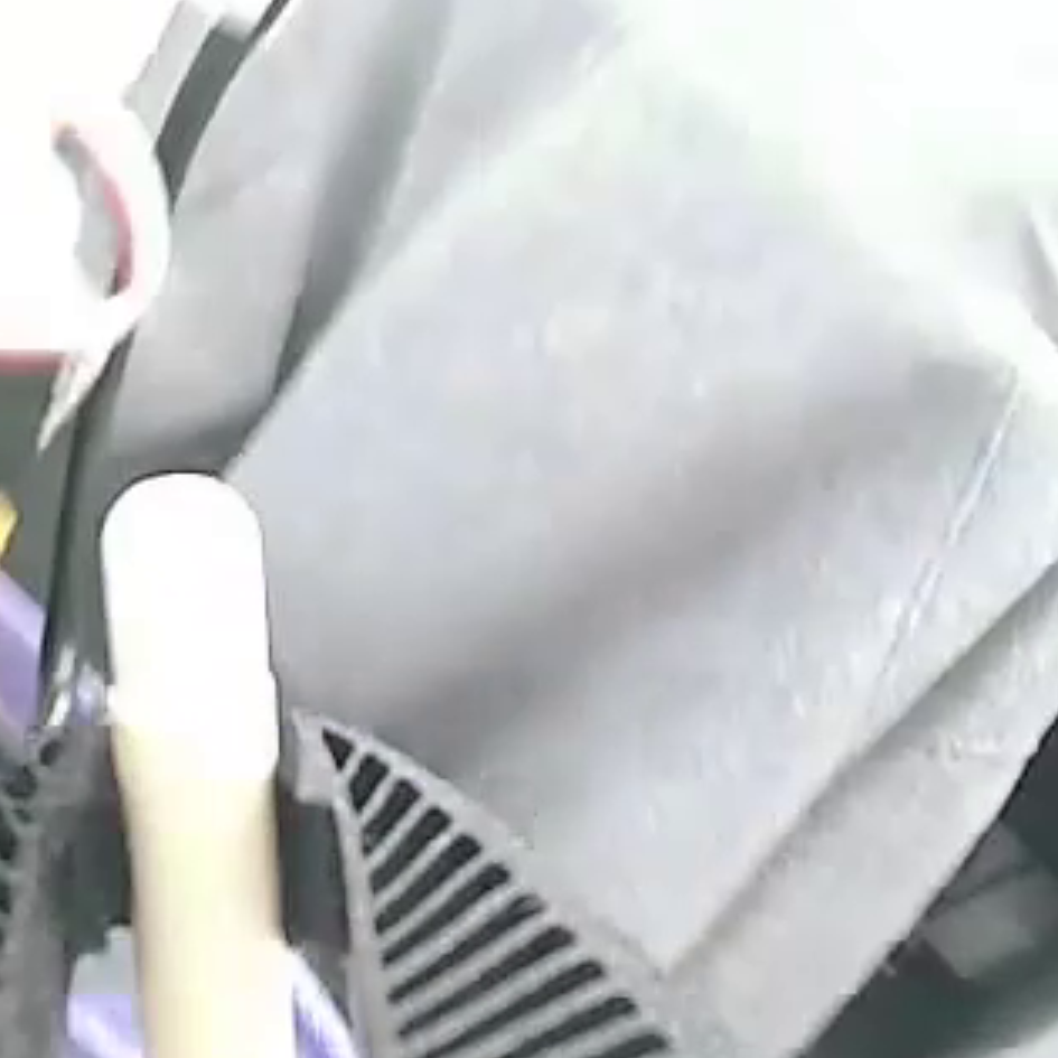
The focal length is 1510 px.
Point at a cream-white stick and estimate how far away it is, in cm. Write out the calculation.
Position in the image: (203, 905)
Edges: (136, 928), (280, 921)
Apparent size = √((280 − 136)² + (928 − 921)²) = 144 px
Physical size ≈ 1.2 cm
Depth = focal length × physical size / apparent size = 1510 × 1.2 / 144 = 12.6 cm
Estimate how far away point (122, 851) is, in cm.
12.9
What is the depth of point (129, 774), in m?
0.12
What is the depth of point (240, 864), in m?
0.13
